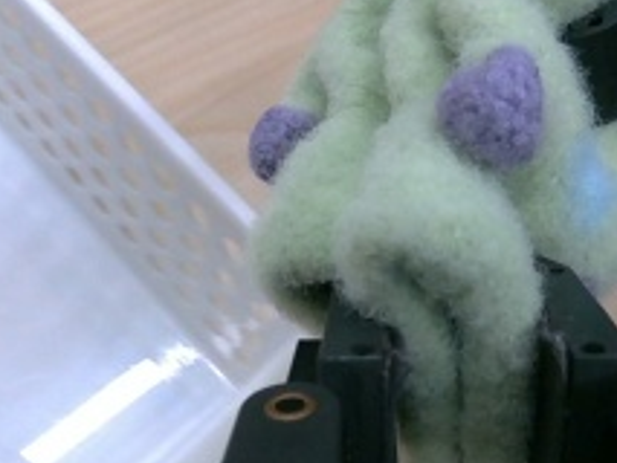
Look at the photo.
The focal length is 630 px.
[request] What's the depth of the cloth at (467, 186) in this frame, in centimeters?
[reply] About 8.1 centimeters
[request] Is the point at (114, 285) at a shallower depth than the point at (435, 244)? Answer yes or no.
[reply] No
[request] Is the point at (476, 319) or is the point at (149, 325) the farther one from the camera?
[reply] The point at (149, 325)
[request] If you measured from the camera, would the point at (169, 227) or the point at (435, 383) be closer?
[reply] The point at (435, 383)
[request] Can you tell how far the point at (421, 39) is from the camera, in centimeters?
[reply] About 10.2 centimeters
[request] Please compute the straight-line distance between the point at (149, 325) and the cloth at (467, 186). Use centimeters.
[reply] About 17.8 centimeters
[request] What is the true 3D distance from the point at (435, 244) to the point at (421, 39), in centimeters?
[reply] About 4.1 centimeters
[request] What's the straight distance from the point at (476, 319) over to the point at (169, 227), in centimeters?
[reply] About 13.8 centimeters
